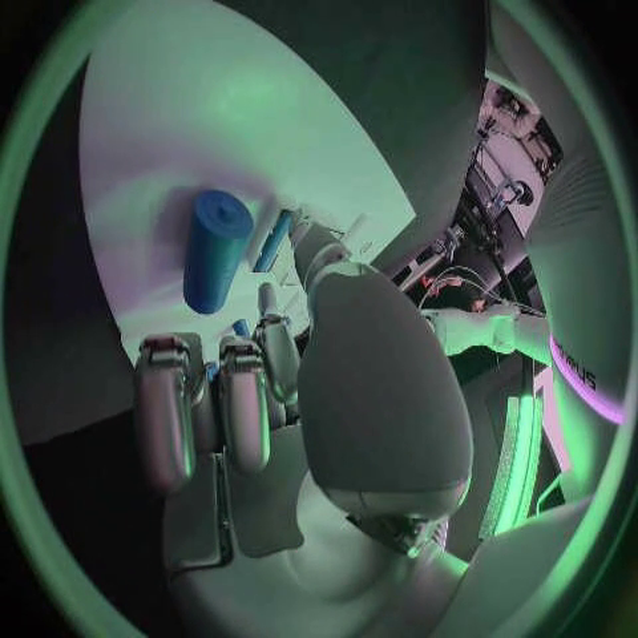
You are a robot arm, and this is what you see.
<question>Is distance camera to the short cylinder at (213, 247) smaller than 5cm?</question>
<answer>no</answer>
<question>Quick sanity check: the spot at (447, 204) more than 20cm out from the camera?</question>
<answer>yes</answer>
<question>i need the depth for the spot at (190, 157)
Answer in cm.</question>
<answer>6.1cm</answer>
<question>Taking the spot at (344, 156) as the reference, how far behind it is the spot at (374, 188) in depth in cm?</question>
<answer>4.7cm</answer>
<question>Can you estimate how far the short cylinder at (213, 247) is from the spot at (239, 162) in cm?</question>
<answer>4.2cm</answer>
<question>Find the distance between the spot at (259, 141) and the camera. Answer in cm.</question>
<answer>7.6cm</answer>
